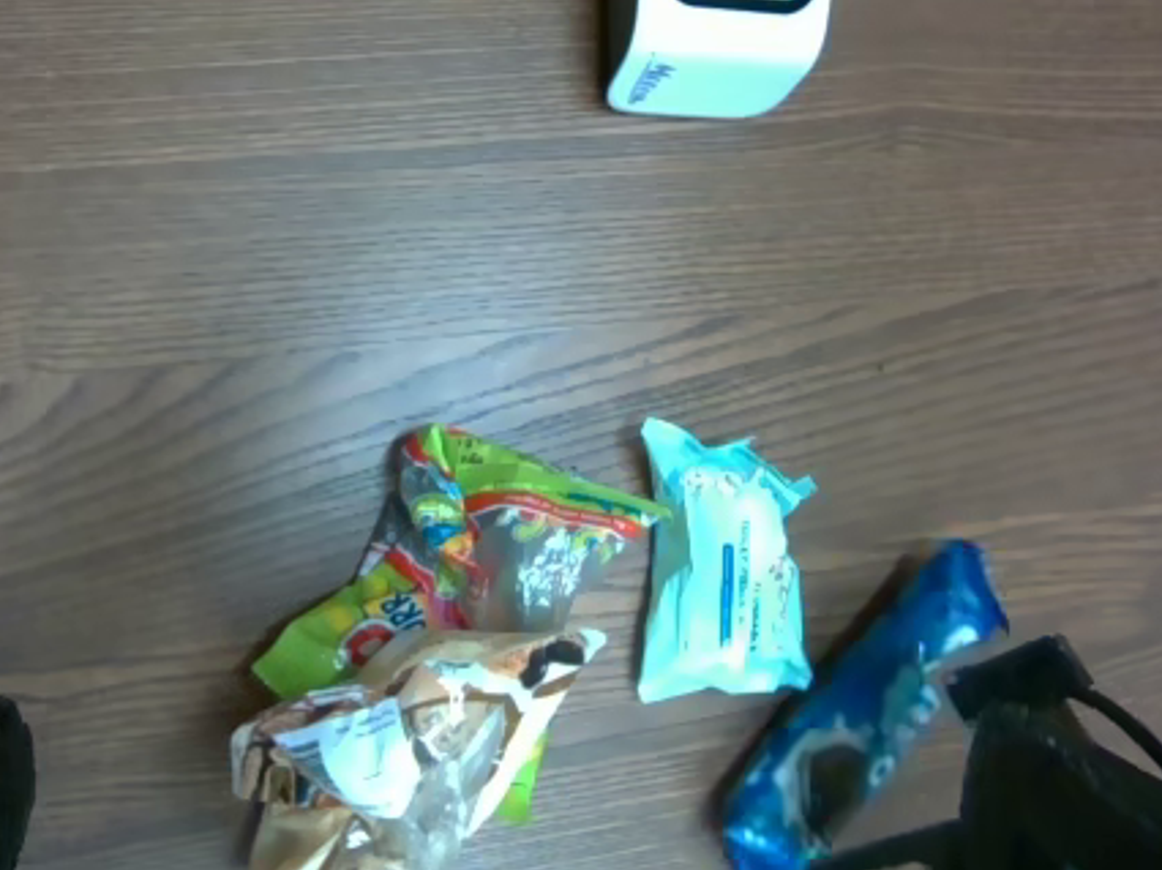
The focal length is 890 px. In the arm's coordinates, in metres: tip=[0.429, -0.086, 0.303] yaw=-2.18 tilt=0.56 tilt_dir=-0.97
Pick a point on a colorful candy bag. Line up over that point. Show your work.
Colorful candy bag: pixel (825, 759)
Where the gripper would land: (334, 554)
Gap right in the picture: about 0.224 m
Gap up in the picture: about -0.094 m
Picture right, in the arm's axes = (cos(yaw), sin(yaw)) = (cos(-2.18), sin(-2.18)) = (-0.572, -0.820)
Picture up, in the arm's axes = (-sin(yaw), cos(yaw)) = (0.820, -0.572)
Move = gap right * picture right + gap up * picture up = 0.224 * (-0.572, -0.820) + (-0.094) * (0.820, -0.572) = (-0.205, -0.130) m
New position = tip + move = (0.429, -0.086) + (-0.205, -0.130) = (0.224, -0.216) m
Distance to move = sqrt((-0.205)^2 + (-0.130)^2) = 0.243 m
Lined up already (within 0.02 m)? 0.243 >= 0.02, so no
